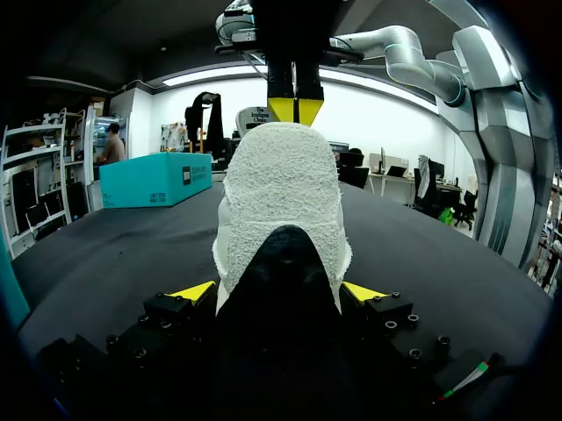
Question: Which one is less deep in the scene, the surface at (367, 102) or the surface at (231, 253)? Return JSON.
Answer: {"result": "surface at (231, 253)"}

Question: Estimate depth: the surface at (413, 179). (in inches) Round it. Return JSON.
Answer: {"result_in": 107}

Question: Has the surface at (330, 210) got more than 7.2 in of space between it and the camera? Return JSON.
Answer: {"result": false}

